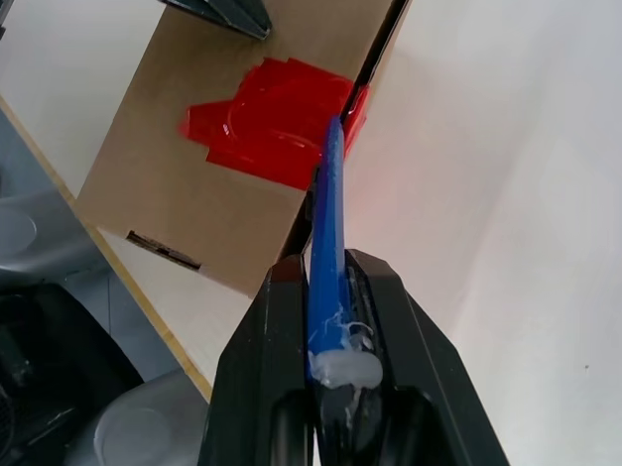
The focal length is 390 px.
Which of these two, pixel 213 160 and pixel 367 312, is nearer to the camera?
pixel 367 312

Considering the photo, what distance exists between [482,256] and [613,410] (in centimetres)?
8.9

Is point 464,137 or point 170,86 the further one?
point 464,137

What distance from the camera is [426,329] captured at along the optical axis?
6.7cm

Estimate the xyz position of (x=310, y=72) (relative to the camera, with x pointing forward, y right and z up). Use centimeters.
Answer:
(13.5, 0.0, 5.6)

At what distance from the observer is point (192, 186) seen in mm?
136

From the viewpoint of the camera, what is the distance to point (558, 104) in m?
0.200

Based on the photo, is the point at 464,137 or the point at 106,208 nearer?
the point at 106,208

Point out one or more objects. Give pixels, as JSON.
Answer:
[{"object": "blue cutter", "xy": [326, 213]}]

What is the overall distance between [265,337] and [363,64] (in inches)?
4.18

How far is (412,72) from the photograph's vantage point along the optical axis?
211 mm

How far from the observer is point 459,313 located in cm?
19.6

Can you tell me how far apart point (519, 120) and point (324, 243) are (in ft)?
0.571

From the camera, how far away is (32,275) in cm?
41.8

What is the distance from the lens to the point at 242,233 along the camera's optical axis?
13.1 centimetres

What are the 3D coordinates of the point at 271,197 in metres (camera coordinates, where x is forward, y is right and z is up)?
(0.131, -0.013, 0.012)

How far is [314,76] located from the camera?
135 millimetres

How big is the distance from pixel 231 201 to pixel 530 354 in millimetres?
160
